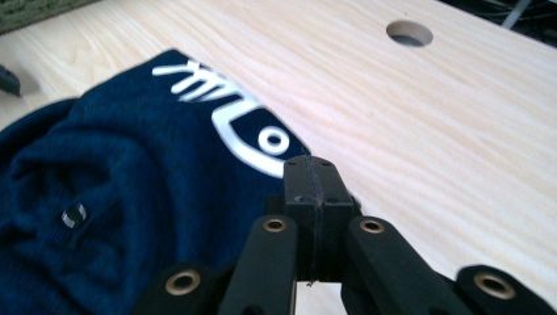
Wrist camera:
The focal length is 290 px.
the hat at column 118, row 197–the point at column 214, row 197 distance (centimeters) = 5.4
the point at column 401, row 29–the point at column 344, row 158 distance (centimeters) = 18.4
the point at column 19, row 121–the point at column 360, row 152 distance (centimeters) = 25.0
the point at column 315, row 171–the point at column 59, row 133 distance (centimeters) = 17.9
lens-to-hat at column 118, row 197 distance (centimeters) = 16.3
